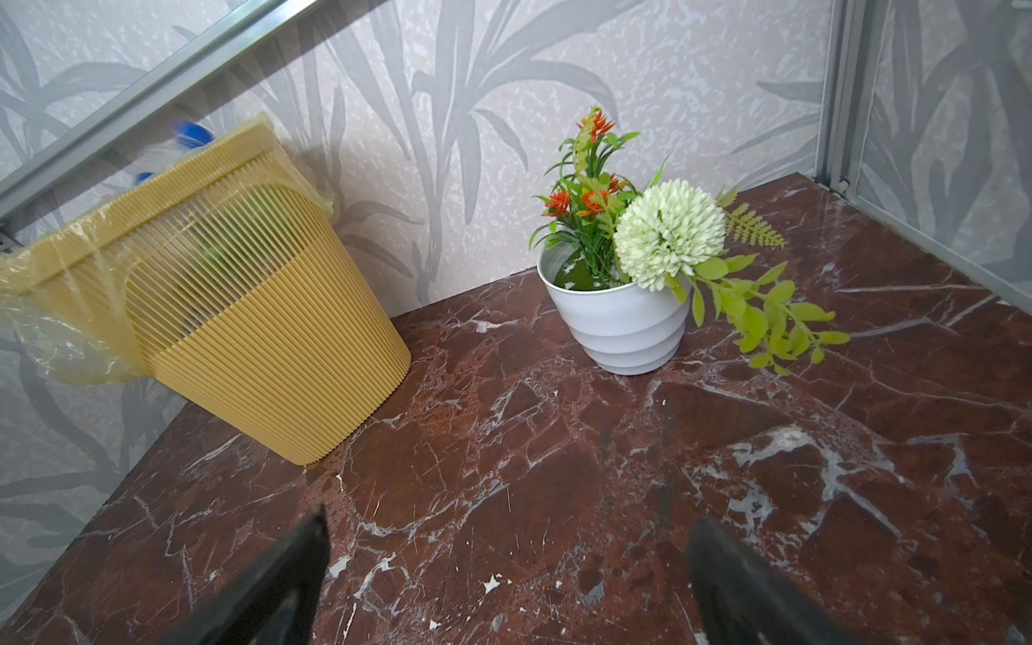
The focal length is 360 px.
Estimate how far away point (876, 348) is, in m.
0.278
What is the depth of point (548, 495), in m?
0.300
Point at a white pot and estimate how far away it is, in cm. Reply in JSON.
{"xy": [625, 321], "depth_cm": 28.5}
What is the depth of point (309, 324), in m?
0.394
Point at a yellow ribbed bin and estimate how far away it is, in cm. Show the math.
Position in the image: (206, 278)
Endpoints: (131, 190), (282, 456)
Size in the image = sqrt((282 - 131)^2 + (456 - 190)^2) = 306 px
Actual size: about 29.7 cm
Depth = focal length * actual size / size in the image = 360 * 29.7 / 306 = 34.9 cm
